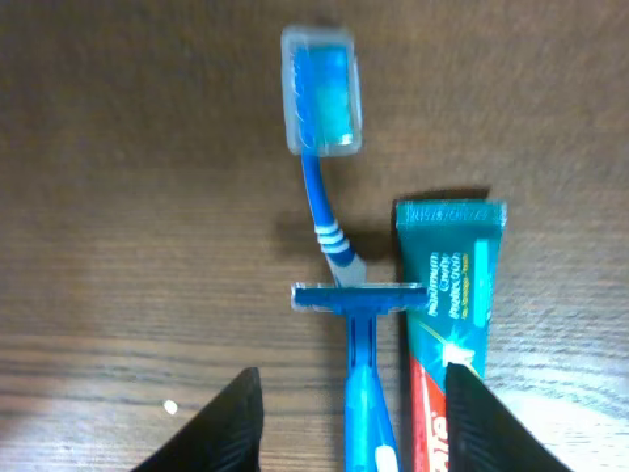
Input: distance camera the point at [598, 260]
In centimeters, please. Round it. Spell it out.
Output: Fourteen centimetres
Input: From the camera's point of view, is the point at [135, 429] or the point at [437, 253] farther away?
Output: The point at [135, 429]
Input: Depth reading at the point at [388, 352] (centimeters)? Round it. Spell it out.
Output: Sixteen centimetres
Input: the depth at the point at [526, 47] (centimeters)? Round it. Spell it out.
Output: Thirteen centimetres
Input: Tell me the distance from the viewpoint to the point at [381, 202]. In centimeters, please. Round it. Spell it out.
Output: Fifteen centimetres
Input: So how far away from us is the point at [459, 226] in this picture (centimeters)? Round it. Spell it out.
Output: Fourteen centimetres
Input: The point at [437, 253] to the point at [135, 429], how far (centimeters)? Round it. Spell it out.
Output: Fourteen centimetres
